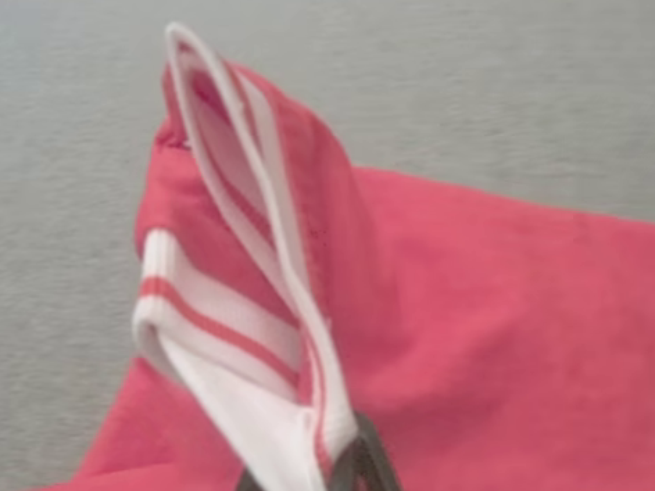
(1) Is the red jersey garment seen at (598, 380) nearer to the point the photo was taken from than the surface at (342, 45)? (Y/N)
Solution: Y
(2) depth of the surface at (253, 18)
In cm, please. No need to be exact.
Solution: 37 centimetres
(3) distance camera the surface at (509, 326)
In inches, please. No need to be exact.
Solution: 8 inches
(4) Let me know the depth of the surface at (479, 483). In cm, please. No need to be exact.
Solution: 17 centimetres
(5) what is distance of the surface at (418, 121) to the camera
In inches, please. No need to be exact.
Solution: 11 inches
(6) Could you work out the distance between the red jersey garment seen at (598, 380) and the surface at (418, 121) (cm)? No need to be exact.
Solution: 14 centimetres
